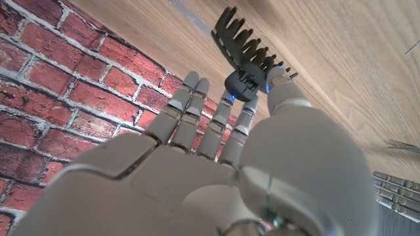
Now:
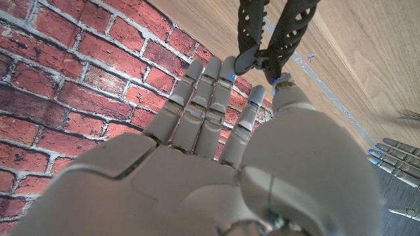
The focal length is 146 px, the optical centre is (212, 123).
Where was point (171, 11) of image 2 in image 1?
[164, 60]
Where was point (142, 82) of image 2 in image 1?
[133, 125]
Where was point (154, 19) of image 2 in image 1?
[148, 68]
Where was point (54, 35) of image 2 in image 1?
[46, 85]
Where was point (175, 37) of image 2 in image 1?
[168, 81]
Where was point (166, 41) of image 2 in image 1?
[159, 86]
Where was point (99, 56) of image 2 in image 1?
[90, 102]
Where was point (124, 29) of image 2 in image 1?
[118, 77]
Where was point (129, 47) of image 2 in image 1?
[122, 92]
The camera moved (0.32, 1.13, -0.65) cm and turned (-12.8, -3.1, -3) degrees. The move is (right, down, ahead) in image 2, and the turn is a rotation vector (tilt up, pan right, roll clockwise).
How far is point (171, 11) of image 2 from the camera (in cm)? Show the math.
Match in image 1: (164, 60)
Lens distortion: small, but non-square pixels can throw off triangulation
Estimated depth: about 40.4 cm
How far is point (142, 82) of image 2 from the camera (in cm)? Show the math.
Match in image 1: (133, 125)
Lens distortion: small
Without the rotation = (133, 125) rotated by (12.8, 3.1, 3) degrees = (142, 88)
Shift in y = 88 - 82 = 6 px, too small to triangulate
Estimated depth: about 48.8 cm
